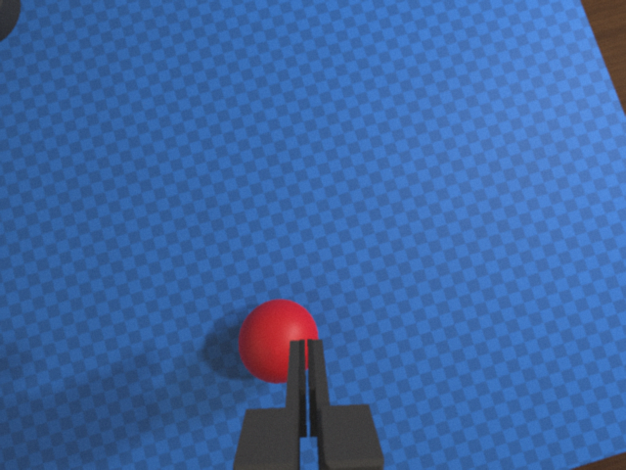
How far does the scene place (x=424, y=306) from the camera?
0.285m

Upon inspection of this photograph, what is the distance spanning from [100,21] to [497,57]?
16.16 inches

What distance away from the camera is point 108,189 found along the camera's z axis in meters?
0.296

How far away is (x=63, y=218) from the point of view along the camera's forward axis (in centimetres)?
29.4

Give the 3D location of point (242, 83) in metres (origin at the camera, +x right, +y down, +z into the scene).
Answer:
(-0.072, -0.154, 0.303)

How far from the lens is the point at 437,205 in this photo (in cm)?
29.3

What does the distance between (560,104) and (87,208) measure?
48.4cm

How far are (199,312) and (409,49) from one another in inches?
13.27

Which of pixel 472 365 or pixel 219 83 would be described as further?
pixel 219 83

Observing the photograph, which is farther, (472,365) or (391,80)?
(391,80)

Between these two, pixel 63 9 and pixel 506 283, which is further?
pixel 63 9

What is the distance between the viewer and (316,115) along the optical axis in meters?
0.300

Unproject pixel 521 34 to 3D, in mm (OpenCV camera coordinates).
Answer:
(214, -205, 305)

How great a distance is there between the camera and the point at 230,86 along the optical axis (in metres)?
0.303

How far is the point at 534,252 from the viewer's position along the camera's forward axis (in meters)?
0.289

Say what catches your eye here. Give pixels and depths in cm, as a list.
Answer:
- ball (274, 338): 22.0 cm

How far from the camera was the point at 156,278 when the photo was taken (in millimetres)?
289

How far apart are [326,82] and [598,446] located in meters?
0.431
